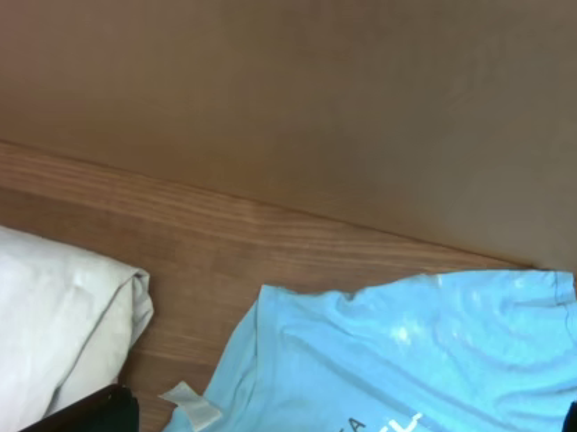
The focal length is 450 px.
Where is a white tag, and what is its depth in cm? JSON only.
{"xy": [203, 414], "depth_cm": 37.4}
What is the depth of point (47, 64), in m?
0.308
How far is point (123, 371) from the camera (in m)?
0.383
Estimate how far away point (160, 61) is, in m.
0.279
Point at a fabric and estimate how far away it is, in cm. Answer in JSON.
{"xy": [395, 389], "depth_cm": 40.4}
